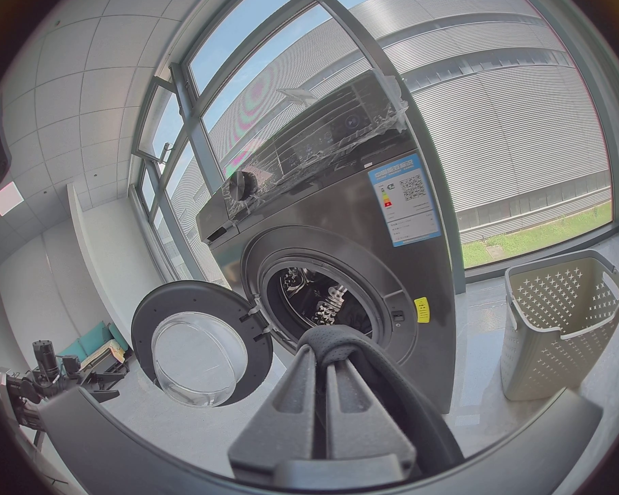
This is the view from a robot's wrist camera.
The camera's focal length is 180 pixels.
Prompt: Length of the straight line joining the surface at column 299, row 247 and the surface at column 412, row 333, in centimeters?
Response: Approximately 27.1cm.

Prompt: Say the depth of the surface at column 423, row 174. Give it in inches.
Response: Approximately 7.1in.

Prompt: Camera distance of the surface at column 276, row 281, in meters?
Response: Approximately 0.498m.

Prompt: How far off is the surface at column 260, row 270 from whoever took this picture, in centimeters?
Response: Approximately 43.7cm.

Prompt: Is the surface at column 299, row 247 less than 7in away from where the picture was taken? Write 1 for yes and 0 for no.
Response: 0

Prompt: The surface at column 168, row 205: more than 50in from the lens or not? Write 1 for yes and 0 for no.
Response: 1

